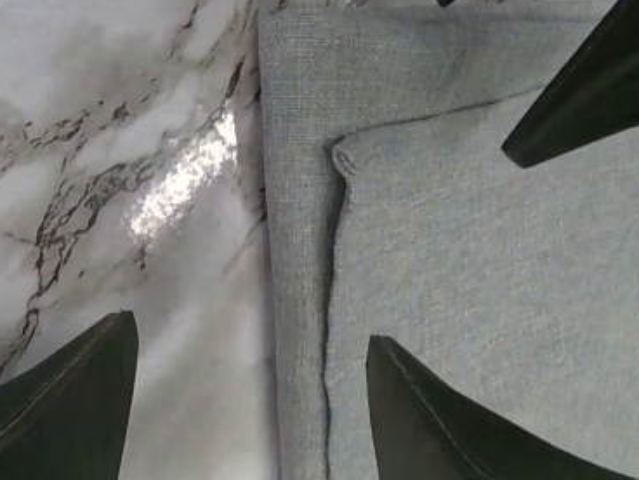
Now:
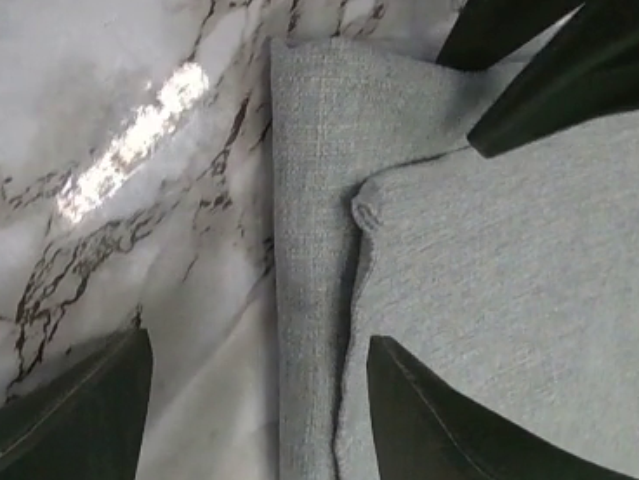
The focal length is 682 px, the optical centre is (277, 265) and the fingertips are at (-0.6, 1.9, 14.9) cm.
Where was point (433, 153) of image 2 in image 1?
[422, 114]
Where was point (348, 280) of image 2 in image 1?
[332, 223]
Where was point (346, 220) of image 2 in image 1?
[329, 168]
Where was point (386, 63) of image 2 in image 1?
[355, 23]
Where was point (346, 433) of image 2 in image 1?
[335, 366]
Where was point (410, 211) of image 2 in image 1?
[400, 167]
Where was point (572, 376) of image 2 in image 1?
[588, 346]
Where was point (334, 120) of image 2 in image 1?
[312, 77]
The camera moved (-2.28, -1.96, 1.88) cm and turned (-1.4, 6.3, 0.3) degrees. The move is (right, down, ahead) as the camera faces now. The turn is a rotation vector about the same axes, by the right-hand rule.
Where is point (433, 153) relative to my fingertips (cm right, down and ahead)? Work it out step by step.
In image 1: (422, 114)
Lens distortion: small
Corrected for the turn = (422, 114) rotated by (1.4, -6.3, -0.3) degrees = (345, 99)
Parallax in x = 345 - 433 = -88 px
Pixels from centre = 345 - 277 = 68 px
Depth = (focal length · move right - pixels from centre · move ahead) / parallax = (682 · (-2.28) - 68 · 1.88) / (-88) = (-1554.96 - 127.84) / (-88) = -1682.8 / (-88) = 19.1 cm
Right of the camera = (x - centre x) · depth / focal length = (433 - 277) · 19.1 / 682 = 4.4 cm
Down from the camera = (y - centre y) · depth / focal length = (153 - 265) · 19.1 / 682 = -3.1 cm
Offset = (right, down, depth) - fingertips = (4.4, -3.1, 19.1) - (-0.6, 1.9, 14.9) = (5.0, -5.0, 4.2) cm
Is that point where the fingertips would close? no
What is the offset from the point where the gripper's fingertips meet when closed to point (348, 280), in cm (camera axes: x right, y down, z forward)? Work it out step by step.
In image 1: (332, 223)
Lens distortion: small
Corrected for the turn = (332, 223) rotated by (1.4, -6.3, -0.3) degrees = (257, 206)
Parallax in x = 257 - 348 = -91 px
Pixels from centre = 257 - 277 = -20 px
Depth = (focal length · move right - pixels from centre · move ahead) / parallax = (682 · (-2.28) - (-20) · 1.88) / (-91) = (-1554.96 - (-37.6)) / (-91) = -1517.36 / (-91) = 16.7 cm
Right of the camera = (x - centre x) · depth / focal length = (348 - 277) · 16.7 / 682 = 1.7 cm
Down from the camera = (y - centre y) · depth / focal length = (280 - 265) · 16.7 / 682 = 0.4 cm
Offset = (right, down, depth) - fingertips = (1.7, 0.4, 16.7) - (-0.6, 1.9, 14.9) = (2.3, -1.5, 1.8) cm
Is that point where the fingertips would close? no
